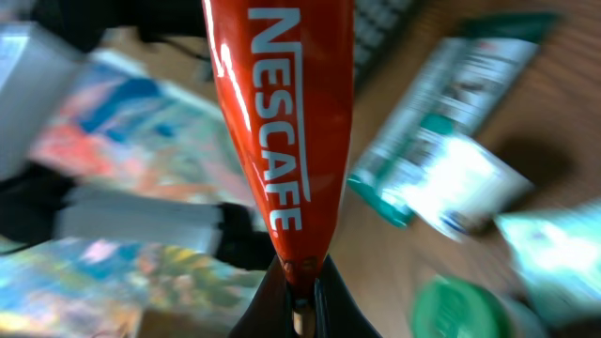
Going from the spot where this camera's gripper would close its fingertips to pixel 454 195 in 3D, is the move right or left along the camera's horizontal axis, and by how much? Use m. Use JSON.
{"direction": "right", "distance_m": 0.141}

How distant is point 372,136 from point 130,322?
63.36 inches

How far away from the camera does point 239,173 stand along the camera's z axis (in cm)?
112.6

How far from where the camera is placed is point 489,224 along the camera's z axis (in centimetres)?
30.3

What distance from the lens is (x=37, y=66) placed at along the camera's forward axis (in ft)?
0.948

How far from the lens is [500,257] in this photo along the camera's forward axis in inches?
11.13

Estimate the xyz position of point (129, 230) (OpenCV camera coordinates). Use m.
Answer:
(-0.227, 0.085, 0.408)

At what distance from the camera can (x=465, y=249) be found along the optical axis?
31.4 cm

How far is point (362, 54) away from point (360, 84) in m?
0.061

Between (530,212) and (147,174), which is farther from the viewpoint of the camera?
(147,174)

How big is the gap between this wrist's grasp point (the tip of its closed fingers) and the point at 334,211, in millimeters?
33

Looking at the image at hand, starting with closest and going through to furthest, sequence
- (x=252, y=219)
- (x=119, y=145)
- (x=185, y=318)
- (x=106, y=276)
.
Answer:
(x=252, y=219)
(x=119, y=145)
(x=106, y=276)
(x=185, y=318)

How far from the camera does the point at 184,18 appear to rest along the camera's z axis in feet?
1.030

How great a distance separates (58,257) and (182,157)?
72.5 cm

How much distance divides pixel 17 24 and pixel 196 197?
91.5 cm

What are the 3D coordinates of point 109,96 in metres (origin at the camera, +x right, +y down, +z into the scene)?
(-0.556, -0.211, 0.893)

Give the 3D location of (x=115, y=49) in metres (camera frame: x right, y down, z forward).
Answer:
(-0.494, -0.322, 0.820)

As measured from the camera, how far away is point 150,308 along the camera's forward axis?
58.71 inches

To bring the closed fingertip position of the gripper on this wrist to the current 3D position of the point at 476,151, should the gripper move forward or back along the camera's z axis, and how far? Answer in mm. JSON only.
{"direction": "forward", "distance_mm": 171}

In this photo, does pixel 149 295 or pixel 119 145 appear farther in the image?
pixel 149 295

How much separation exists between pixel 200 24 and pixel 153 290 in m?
1.438

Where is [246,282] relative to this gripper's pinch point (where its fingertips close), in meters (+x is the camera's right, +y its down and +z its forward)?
(-0.254, 0.534, 1.414)

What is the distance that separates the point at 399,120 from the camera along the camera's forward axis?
458 mm

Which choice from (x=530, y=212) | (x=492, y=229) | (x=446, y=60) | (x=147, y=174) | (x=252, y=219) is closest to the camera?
(x=530, y=212)

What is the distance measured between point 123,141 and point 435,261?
97.6 centimetres

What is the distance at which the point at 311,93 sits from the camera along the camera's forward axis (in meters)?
0.064

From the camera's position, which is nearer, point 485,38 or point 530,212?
point 530,212
